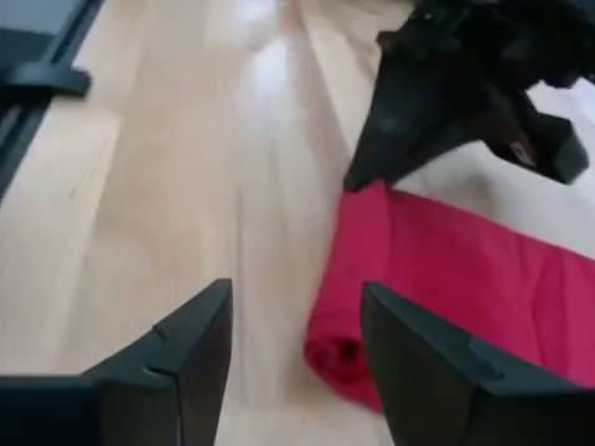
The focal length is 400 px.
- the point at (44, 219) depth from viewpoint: 18 centimeters
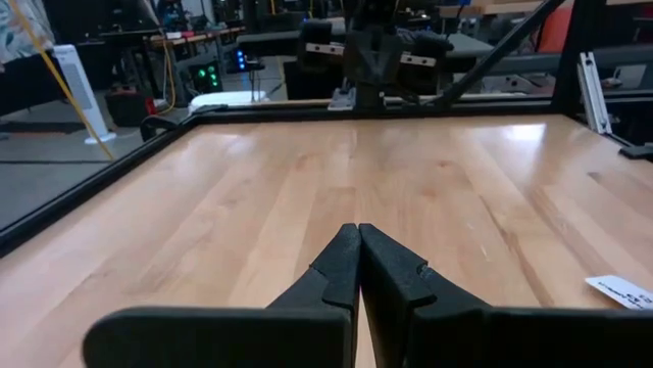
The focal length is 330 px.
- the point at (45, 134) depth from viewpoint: 399 centimeters
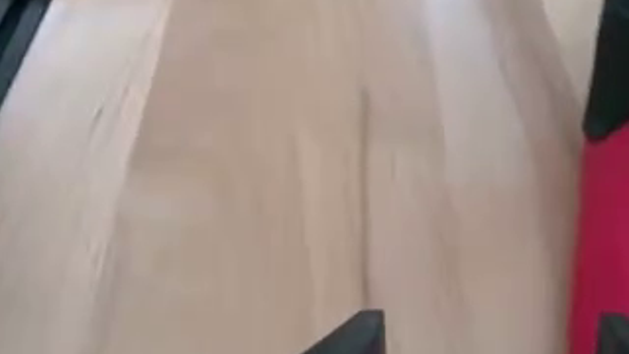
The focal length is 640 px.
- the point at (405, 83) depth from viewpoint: 22 centimeters
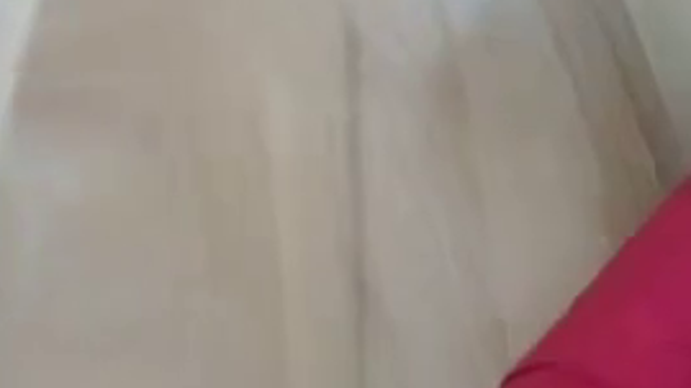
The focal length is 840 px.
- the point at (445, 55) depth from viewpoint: 20 centimeters
